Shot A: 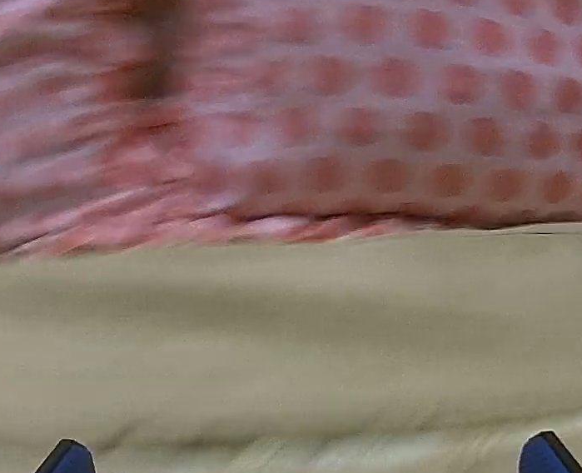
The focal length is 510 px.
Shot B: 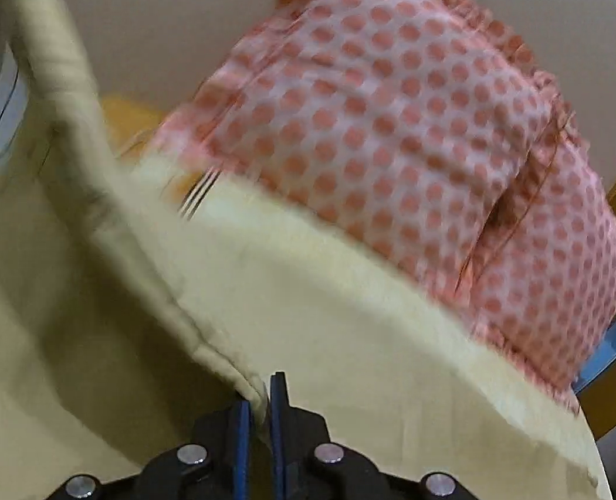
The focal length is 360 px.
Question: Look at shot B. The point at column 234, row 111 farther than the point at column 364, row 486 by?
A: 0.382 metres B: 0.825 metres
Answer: A

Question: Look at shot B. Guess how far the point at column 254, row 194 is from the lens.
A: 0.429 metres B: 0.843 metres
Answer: A

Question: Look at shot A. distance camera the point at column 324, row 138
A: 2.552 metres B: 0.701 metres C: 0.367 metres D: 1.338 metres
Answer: C

